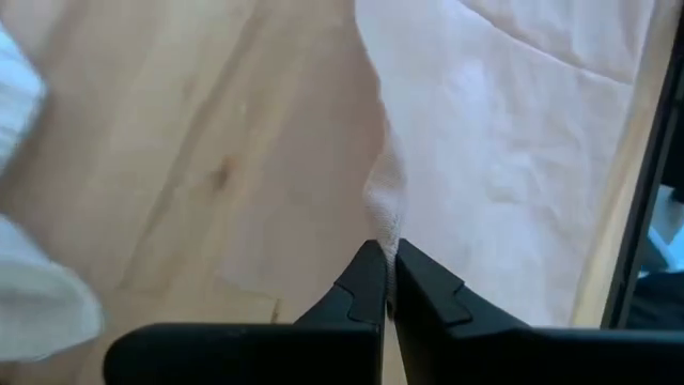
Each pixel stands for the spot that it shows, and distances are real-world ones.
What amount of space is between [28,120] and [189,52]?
0.098 metres

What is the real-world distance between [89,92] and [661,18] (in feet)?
1.421

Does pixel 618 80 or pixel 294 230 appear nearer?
pixel 294 230

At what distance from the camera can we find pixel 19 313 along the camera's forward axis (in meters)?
0.184

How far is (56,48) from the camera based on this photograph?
8.42 inches

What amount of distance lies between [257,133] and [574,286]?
9.86 inches

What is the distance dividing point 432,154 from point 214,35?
0.168m

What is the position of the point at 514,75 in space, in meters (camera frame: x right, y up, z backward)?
(0.127, 0.090, -0.257)

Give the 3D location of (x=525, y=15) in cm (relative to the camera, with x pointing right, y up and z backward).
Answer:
(13.9, 13.9, -26.3)

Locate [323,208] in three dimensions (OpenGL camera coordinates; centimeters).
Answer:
(-1.4, -0.8, -22.8)

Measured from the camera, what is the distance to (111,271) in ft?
0.680

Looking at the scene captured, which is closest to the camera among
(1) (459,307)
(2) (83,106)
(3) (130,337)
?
(3) (130,337)

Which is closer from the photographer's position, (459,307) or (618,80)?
(459,307)

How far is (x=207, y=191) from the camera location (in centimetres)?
21.9

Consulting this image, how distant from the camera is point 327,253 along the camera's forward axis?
0.743ft

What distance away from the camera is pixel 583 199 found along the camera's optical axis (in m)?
0.257

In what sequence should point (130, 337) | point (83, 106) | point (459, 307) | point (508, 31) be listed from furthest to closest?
point (508, 31) > point (83, 106) > point (459, 307) > point (130, 337)

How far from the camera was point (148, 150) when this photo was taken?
8.51 inches

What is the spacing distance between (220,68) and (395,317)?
203 mm

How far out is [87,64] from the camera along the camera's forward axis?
0.707ft

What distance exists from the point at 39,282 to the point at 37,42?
0.495 ft

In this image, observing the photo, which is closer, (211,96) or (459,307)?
(459,307)

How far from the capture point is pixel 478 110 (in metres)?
0.250
